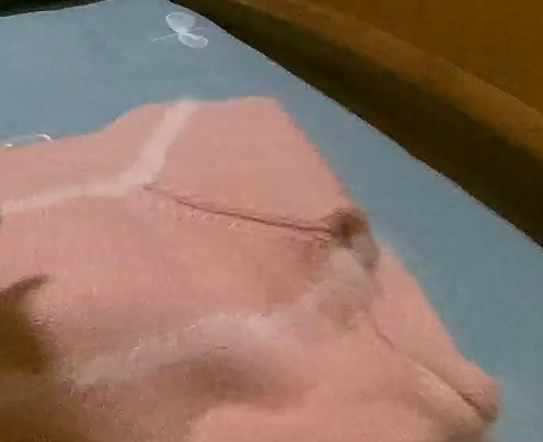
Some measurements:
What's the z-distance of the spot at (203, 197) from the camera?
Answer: The range from the camera to the spot at (203, 197) is 20.8 centimetres.
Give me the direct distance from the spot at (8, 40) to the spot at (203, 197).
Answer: The distance from the spot at (8, 40) to the spot at (203, 197) is 49.9 centimetres.
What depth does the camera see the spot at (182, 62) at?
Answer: In this image, the depth of the spot at (182, 62) is roughly 51.5 centimetres.
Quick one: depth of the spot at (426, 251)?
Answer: Measured from the camera, the spot at (426, 251) is 28.7 centimetres away.
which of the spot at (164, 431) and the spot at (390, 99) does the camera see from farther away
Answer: Of the spot at (164, 431) and the spot at (390, 99), the more distant from the viewpoint is the spot at (390, 99).
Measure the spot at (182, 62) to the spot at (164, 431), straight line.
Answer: Between the spot at (182, 62) and the spot at (164, 431), the distance is 42.5 centimetres.
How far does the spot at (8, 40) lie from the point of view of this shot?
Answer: The spot at (8, 40) is at a depth of 58.7 centimetres.
